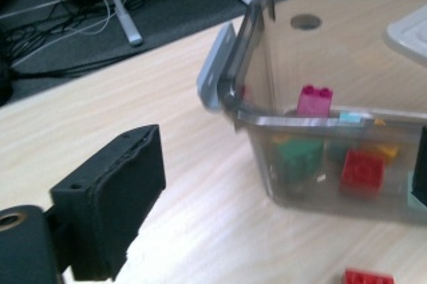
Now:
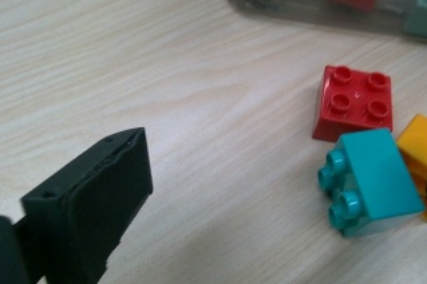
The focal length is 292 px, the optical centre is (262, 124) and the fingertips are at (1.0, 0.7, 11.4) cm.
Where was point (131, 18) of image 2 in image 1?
[199, 212]
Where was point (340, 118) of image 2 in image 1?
out of view
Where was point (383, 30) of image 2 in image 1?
[385, 215]
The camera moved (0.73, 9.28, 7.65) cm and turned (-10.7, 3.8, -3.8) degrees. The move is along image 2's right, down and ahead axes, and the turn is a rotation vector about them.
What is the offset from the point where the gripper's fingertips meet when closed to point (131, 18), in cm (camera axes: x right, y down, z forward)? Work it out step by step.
Same point in image 1: (199, 212)
Lens distortion: small
Without the rotation = (199, 212) rotated by (10.7, -3.8, 3.8) degrees = (177, 151)
Shift in y = 151 - 18 = 133 px
Pixels from centre = 151 - 124 = 27 px
Depth = (focal length × move down - pixels from centre × move ahead) / shift = (292 × 9.28 - 27 × 7.65) / 133 = (2709.76 - 206.55) / 133 = 2503.21 / 133 = 18.8 cm
Right of the camera = (x - centre x) × depth / focal length = (131 - 262) × 18.8 / 292 = -8.4 cm
Down from the camera = (y - centre y) × depth / focal length = (18 - 124) × 18.8 / 292 = -6.8 cm
From the fingertips = (right, down, depth) - fingertips = (-8.4, -6.8, 18.8) - (1.0, 0.7, 11.4) = (-9.4, -7.5, 7.4) cm
Between the fingers? no
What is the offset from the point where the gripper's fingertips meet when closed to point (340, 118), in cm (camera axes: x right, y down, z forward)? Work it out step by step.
Same point in image 1: out of view, so can't triangulate
Depth ≈ 12.7 cm
Right of the camera = (x - centre x) × depth / focal length = (340 - 262) × 12.7 / 292 = 3.4 cm
Down from the camera = (y - centre y) × depth / focal length = (118 - 124) × 12.7 / 292 = -0.3 cm
From the fingertips = (right, down, depth) - fingertips = (3.4, -0.3, 12.7) - (1.0, 0.7, 11.4) = (2.4, -1.0, 1.3) cm
Between the fingers? no
